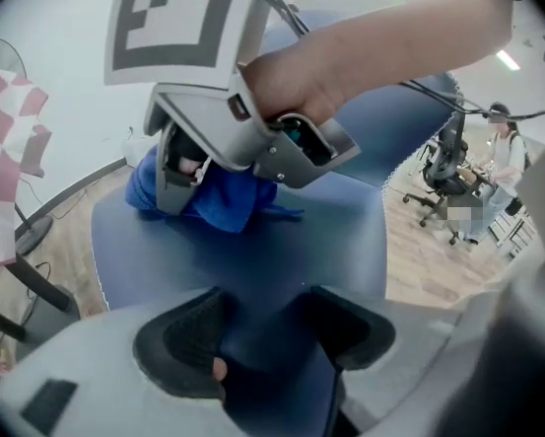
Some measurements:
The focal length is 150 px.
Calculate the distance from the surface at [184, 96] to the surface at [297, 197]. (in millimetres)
roughly 174 millimetres
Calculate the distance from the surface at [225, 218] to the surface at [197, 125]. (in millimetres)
roughly 93 millimetres
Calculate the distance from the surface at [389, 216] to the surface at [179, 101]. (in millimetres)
roughly 1516 millimetres
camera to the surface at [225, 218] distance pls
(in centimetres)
roughly 14.7 centimetres
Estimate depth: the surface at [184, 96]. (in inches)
roughly 2.3 inches
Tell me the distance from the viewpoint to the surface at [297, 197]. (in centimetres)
roughly 20.7 centimetres
